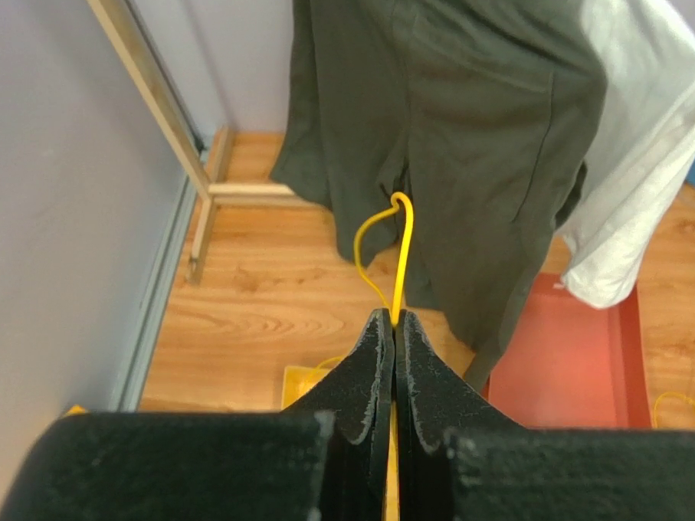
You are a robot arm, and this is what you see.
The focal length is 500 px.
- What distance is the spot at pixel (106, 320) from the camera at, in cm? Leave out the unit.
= 67
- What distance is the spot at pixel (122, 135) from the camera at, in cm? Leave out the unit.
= 68
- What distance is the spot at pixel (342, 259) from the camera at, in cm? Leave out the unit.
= 71
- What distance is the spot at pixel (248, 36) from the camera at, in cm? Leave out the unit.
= 67
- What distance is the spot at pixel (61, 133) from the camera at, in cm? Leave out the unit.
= 57
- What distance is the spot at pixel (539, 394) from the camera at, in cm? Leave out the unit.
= 59
